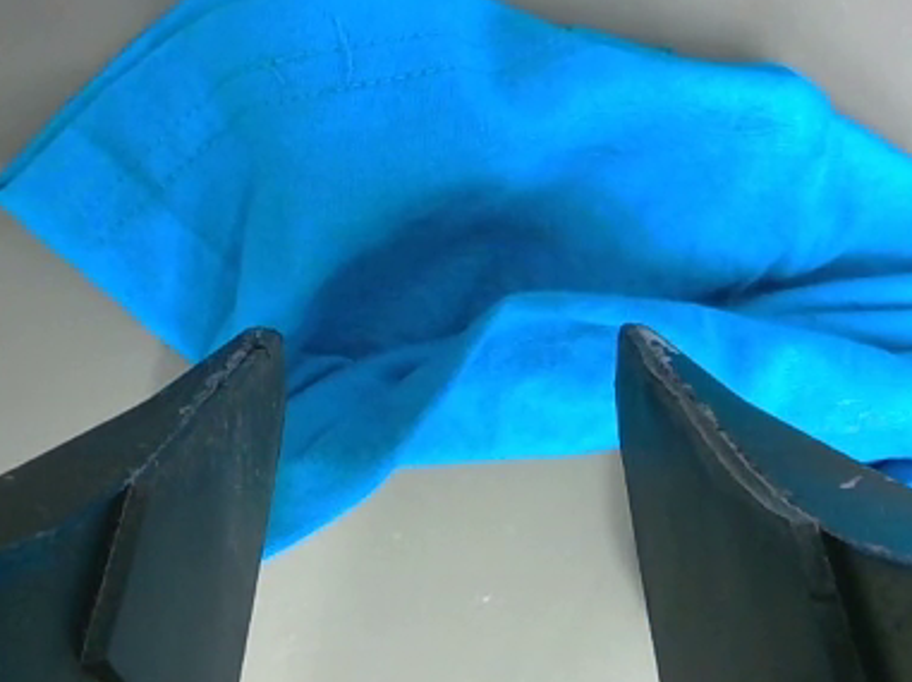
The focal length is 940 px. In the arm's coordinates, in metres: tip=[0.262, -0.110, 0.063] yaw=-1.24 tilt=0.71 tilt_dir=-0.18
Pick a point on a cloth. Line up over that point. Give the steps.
Cloth: at (350, 156)
Where the gripper would land: (378, 285)
Offset right in the image ≈ -0.008 m
Offset up in the image ≈ 0.028 m
Image right, in the arm's axes = (cos(yaw), sin(yaw)) = (cos(-1.24), sin(-1.24)) = (0.325, -0.946)
Image up, in the arm's axes = (-sin(yaw), cos(yaw)) = (0.946, 0.325)
Move = offset right × image right + offset up × image up = -0.008 × (0.325, -0.946) + 0.028 × (0.946, 0.325) = (0.024, 0.017) m
New position = tip + move = (0.262, -0.110) + (0.024, 0.017) = (0.286, -0.093) m
Distance to move = √(0.024² + 0.017²) = 0.029 m
Lined up before the move (within 0.02 m)? 0.029 ≥ 0.02, so no
